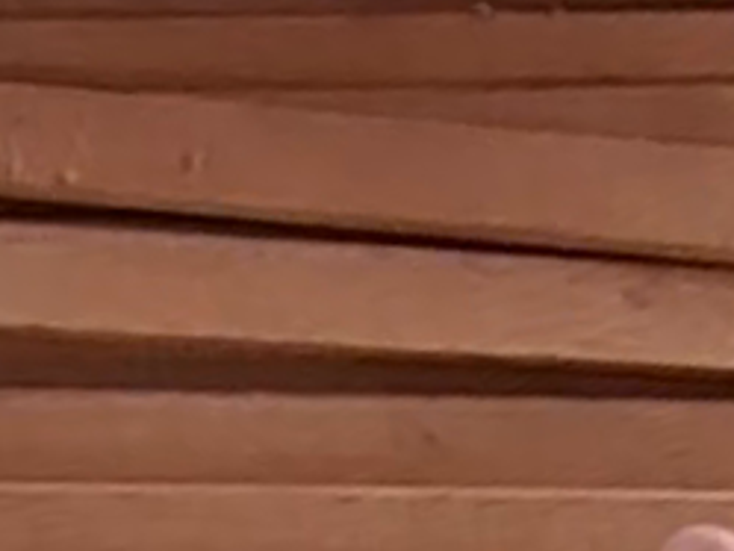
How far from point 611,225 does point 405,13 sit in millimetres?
77

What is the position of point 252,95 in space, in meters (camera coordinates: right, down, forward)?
(-0.030, -0.046, 0.517)

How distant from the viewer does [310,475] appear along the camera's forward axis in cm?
48.8

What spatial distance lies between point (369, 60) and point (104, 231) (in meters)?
0.084

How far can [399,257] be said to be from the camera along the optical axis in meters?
0.508

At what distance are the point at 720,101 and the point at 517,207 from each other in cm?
6.4

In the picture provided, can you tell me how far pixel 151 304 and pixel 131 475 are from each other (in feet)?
0.141

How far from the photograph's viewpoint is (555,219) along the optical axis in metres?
0.517

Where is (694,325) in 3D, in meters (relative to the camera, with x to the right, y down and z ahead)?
(0.081, 0.013, 0.511)

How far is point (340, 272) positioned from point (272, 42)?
6.5cm

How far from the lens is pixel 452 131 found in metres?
0.524

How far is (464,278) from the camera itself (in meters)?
0.509

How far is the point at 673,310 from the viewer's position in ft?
1.681

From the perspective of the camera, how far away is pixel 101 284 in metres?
0.493

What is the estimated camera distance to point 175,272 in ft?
1.632

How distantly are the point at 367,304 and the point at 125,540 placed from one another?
0.085m

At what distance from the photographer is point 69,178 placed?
0.502 meters

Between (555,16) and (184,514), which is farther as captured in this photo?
(555,16)

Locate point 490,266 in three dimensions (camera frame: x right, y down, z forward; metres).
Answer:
(0.031, -0.002, 0.511)
